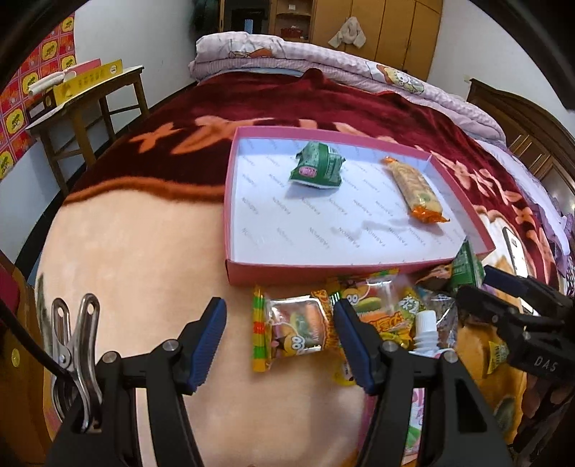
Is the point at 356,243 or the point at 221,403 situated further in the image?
the point at 356,243

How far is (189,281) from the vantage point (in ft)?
0.479

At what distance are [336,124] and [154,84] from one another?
212.9 centimetres

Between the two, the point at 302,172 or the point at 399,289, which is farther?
the point at 302,172

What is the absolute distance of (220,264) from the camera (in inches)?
6.15

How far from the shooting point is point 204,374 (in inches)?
2.94

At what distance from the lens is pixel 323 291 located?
12.9 cm

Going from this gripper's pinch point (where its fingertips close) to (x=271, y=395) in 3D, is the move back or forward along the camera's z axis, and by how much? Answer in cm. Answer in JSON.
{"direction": "back", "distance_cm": 2.3}

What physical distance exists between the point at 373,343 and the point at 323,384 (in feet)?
0.208

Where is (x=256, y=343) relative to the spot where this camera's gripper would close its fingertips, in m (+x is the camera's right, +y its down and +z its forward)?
(-0.012, 0.019, -0.018)

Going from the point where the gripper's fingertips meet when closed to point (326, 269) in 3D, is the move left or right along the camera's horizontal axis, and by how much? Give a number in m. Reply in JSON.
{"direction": "right", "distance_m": 0.029}

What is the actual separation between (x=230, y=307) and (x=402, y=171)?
232 millimetres

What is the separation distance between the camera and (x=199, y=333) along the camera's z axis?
0.083 meters

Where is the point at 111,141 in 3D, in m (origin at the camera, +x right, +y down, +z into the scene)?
(-1.155, -0.717, 1.066)

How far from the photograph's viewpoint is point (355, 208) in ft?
0.650

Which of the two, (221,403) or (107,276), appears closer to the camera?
(221,403)

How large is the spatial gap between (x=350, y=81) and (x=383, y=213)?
36.06 inches

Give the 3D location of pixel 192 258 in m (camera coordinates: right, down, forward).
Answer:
(-0.065, 0.010, 0.157)

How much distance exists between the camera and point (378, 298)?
0.415 ft

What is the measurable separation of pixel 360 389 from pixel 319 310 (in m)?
0.062

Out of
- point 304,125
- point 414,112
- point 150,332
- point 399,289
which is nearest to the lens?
point 150,332

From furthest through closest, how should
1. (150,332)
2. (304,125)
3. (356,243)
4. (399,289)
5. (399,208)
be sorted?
(304,125) > (399,208) > (356,243) > (399,289) > (150,332)

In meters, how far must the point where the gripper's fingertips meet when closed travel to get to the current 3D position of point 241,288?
0.030

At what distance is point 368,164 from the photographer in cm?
25.1

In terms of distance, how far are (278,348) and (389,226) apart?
0.152m

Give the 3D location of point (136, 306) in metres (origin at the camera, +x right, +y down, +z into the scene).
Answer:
(-0.103, 0.044, 0.131)

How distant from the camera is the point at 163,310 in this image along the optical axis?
13.2 centimetres
